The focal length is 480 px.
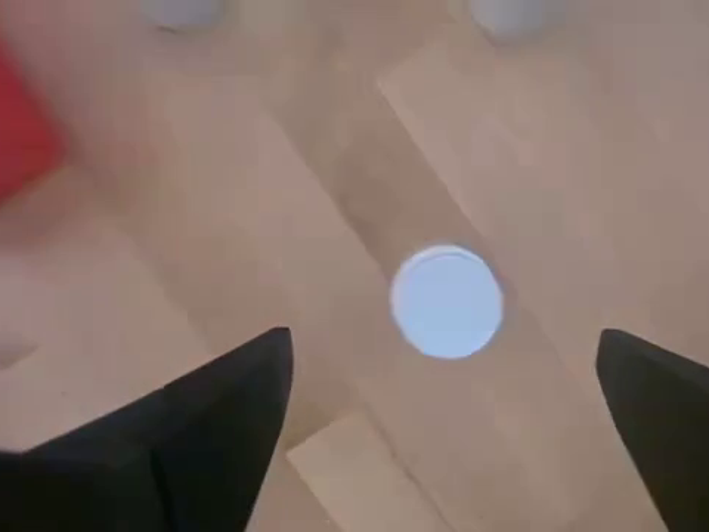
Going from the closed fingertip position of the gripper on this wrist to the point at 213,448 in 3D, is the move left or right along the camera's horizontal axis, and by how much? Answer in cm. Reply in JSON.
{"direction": "left", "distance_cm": 4.1}

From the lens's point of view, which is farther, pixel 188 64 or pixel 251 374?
pixel 188 64

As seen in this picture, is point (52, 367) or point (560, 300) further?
point (52, 367)

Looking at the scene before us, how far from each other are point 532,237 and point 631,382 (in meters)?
0.14

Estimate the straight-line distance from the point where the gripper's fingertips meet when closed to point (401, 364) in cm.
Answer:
12.2

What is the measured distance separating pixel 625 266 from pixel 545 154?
0.06 m

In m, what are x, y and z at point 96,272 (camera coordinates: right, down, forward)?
(-0.127, 0.003, 0.247)

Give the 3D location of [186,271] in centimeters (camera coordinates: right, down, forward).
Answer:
(-8.1, 0.3, 24.0)

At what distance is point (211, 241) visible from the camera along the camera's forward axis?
0.24 metres

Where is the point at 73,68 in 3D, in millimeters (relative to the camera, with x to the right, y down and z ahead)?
(-134, -94, 239)

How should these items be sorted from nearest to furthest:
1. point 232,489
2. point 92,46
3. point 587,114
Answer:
1. point 232,489
2. point 587,114
3. point 92,46

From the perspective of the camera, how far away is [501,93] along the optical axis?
0.703 ft

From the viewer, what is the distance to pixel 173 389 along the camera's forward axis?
0.07 m

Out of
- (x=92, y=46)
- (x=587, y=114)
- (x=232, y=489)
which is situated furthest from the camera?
(x=92, y=46)

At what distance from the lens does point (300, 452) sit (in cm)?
23.6

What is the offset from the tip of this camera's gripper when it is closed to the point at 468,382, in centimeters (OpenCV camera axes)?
(3.4, 3.6, 11.4)

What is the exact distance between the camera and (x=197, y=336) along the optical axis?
0.24m

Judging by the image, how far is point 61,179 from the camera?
24.5 centimetres

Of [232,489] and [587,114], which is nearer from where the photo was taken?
[232,489]

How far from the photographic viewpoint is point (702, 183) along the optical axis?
20.2 centimetres

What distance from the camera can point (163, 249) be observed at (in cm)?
24.1

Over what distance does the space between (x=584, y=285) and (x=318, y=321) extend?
126 millimetres

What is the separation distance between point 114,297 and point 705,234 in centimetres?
28.3

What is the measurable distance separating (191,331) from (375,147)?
127mm

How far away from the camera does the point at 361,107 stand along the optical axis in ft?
0.74

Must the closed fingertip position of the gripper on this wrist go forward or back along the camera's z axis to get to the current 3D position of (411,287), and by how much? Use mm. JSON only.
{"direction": "forward", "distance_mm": 62}

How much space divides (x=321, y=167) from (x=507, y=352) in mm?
124
